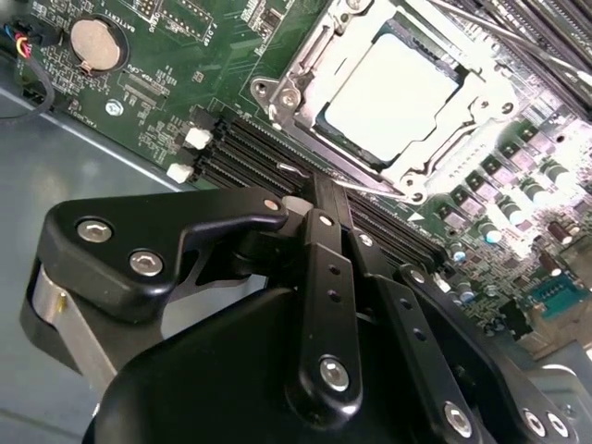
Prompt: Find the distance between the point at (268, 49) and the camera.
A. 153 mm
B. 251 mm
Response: A. 153 mm

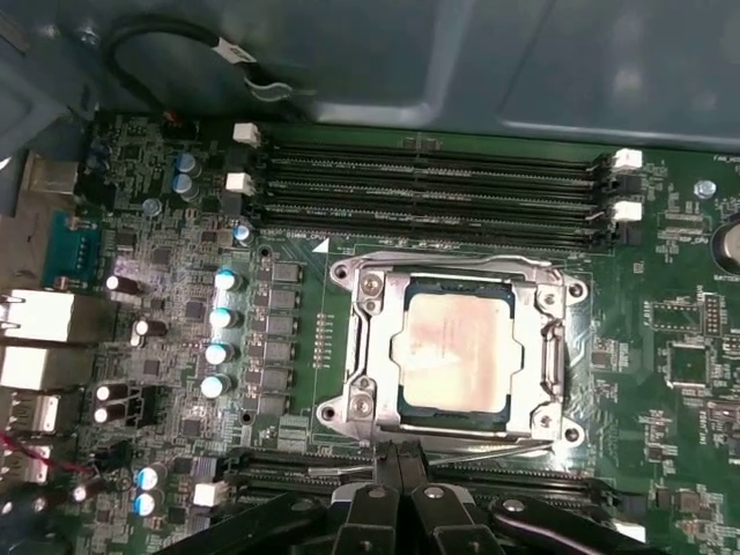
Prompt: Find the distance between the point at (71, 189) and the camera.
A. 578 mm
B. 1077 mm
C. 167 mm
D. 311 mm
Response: C. 167 mm

